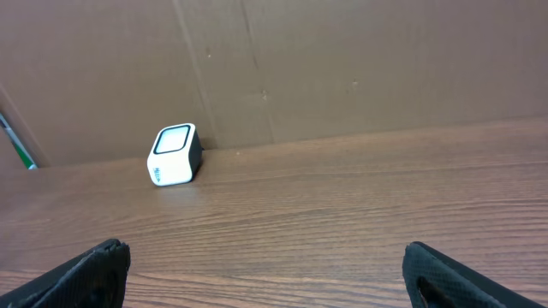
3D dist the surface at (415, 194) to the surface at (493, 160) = 15.3 cm.
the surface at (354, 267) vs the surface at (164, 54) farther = The surface at (164, 54).
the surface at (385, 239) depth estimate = 33.1 cm.
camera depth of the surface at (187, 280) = 33.8 cm.
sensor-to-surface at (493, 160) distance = 42.9 cm.
